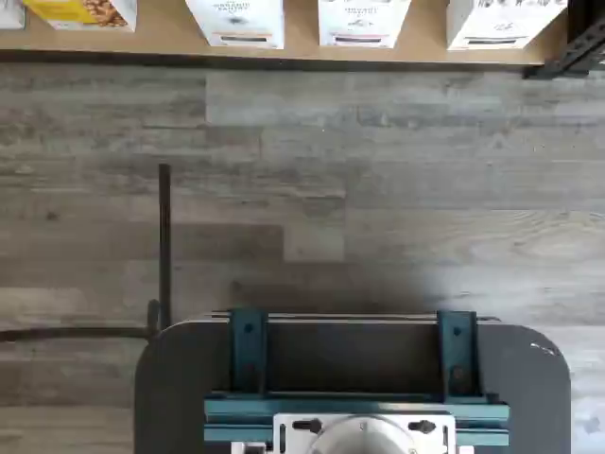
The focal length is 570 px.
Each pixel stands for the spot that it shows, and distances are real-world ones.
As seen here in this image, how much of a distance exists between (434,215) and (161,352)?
530mm

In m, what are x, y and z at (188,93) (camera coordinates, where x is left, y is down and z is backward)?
(0.213, -0.252, -1.000)

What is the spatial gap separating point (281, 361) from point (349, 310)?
0.336 m

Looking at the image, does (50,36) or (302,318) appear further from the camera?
(50,36)

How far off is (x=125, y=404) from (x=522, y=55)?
0.881 metres

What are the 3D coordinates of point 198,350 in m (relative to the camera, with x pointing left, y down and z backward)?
(0.131, 0.131, -0.663)

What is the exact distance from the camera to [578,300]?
0.976 metres

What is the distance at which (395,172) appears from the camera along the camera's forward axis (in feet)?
3.238

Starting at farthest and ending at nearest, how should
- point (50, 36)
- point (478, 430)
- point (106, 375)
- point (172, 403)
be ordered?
point (106, 375) > point (50, 36) > point (172, 403) > point (478, 430)

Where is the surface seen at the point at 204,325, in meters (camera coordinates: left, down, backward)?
(0.123, 0.103, -0.663)

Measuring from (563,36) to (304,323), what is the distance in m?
0.624

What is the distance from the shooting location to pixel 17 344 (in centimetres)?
100.8

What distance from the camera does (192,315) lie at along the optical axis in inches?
39.09

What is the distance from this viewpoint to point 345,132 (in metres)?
0.991

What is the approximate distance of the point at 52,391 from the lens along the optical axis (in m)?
1.006

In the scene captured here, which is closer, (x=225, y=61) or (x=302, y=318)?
(x=302, y=318)

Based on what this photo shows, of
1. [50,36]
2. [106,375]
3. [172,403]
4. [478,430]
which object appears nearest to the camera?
[478,430]

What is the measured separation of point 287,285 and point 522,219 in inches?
16.45

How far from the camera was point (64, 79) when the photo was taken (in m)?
1.005

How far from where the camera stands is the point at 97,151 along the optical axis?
1.001m

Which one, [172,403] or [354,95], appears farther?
[354,95]

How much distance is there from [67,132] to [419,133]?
24.13 inches

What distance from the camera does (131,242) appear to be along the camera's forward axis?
99.9cm
